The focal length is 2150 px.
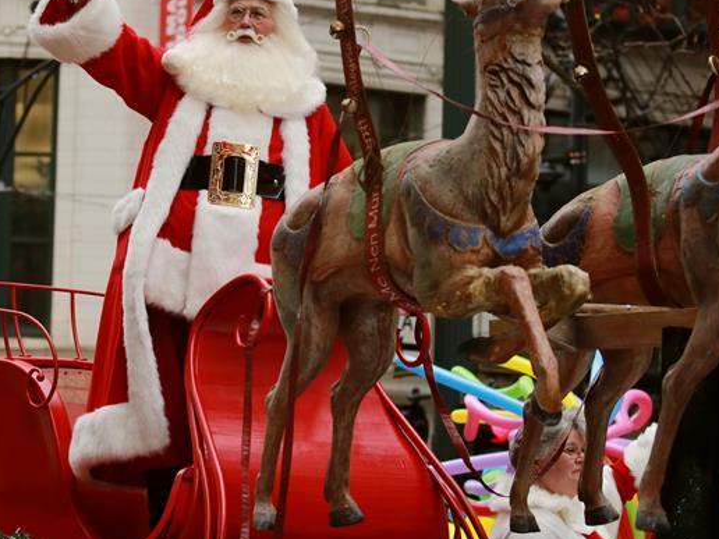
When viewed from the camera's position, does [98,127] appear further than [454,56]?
Yes

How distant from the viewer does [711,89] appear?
266 inches

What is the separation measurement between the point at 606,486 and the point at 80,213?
634 inches

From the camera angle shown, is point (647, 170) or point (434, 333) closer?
point (647, 170)

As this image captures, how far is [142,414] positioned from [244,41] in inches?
59.9

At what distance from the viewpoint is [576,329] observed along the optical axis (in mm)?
6631

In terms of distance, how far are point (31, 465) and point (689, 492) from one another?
244 cm

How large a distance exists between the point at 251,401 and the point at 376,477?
0.60 meters

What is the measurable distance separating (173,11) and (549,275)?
673 inches

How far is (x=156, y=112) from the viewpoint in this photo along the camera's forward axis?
822 cm

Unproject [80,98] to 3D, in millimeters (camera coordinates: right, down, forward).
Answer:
(-3062, -1878, 23479)

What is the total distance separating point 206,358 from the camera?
7550mm

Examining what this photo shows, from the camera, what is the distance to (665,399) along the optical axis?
6.01 metres

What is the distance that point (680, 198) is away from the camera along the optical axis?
6.07 metres

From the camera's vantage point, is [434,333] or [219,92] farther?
[434,333]

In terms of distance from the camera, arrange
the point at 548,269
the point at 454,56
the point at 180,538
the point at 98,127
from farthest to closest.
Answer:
1. the point at 98,127
2. the point at 454,56
3. the point at 180,538
4. the point at 548,269

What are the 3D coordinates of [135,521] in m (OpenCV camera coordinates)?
(-0.83, 0.94, 8.00)

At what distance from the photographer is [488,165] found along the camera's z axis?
5968 millimetres

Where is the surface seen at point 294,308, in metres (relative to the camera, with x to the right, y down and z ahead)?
(-0.20, 0.12, 6.72)

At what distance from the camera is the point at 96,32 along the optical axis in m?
7.98

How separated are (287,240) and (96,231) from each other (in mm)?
16829

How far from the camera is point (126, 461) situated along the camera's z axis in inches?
303

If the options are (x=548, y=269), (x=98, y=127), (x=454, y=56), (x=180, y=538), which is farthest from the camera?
(x=98, y=127)
